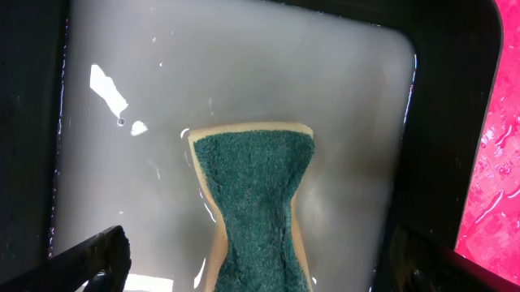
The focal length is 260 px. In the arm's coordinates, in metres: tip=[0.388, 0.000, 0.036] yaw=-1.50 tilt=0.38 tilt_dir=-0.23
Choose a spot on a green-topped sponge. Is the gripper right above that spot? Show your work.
Green-topped sponge: pixel (256, 203)
Spot straight below the gripper: (253, 220)
Gap right in the image ≈ 0.001 m
Gap up in the image ≈ 0.007 m
Image right, in the arm's axes = (cos(yaw), sin(yaw)) = (cos(-1.50), sin(-1.50)) = (0.071, -0.997)
Image up, in the arm's axes = (-sin(yaw), cos(yaw)) = (0.997, 0.071)
Move = gap right * image right + gap up * image up = 0.001 * (0.071, -0.997) + 0.007 * (0.997, 0.071) = (0.007, -0.001) m
Target = tip + move = (0.388, 0.000) + (0.007, -0.001) = (0.395, -0.001) m
Length of the move = sqrt(0.007^2 + (-0.001)^2) = 0.007 m
Lined up (within 0.02 m)? 0.007 < 0.02, so yes
